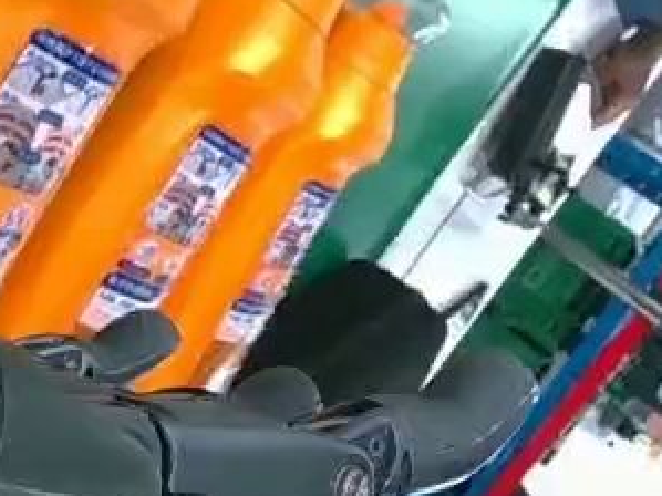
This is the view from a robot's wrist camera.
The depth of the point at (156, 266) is 414 mm.
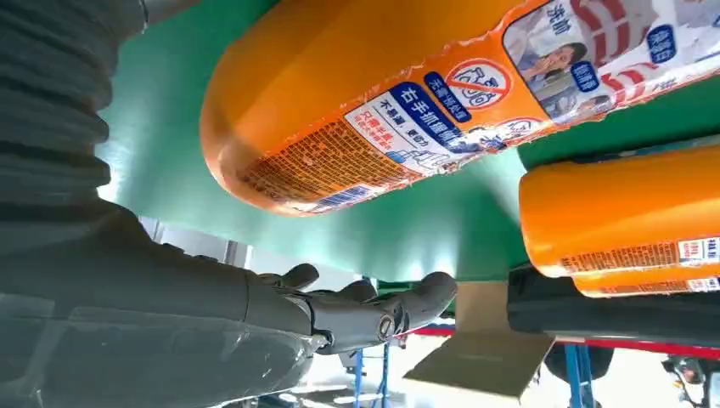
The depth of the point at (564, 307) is 512 mm.
